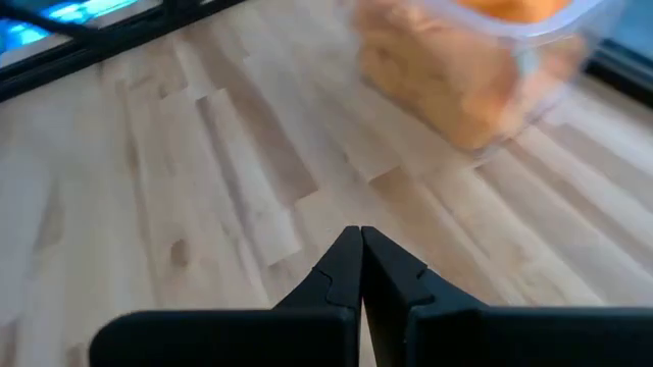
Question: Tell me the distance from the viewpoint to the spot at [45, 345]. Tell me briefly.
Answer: It's roughly 29.2 centimetres from the lens.

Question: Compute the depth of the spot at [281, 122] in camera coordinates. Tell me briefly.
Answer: Around 40.4 centimetres.

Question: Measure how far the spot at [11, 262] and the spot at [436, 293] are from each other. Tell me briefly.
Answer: My estimate is 46.7 centimetres.

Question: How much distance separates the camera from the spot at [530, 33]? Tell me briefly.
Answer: I'd estimate 20.6 centimetres.

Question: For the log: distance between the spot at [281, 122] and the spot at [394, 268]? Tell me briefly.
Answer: They're about 35.1 centimetres apart.

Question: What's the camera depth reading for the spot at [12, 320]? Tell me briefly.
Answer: About 31.1 centimetres.

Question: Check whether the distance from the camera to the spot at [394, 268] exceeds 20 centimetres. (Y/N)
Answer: N.

